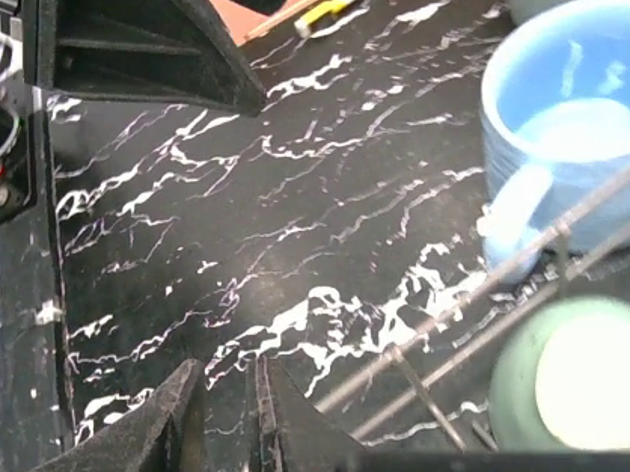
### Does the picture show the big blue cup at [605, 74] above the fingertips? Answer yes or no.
Yes.

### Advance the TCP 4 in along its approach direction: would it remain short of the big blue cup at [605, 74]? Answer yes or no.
yes

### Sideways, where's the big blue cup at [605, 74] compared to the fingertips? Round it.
Best guess: 8 in right.

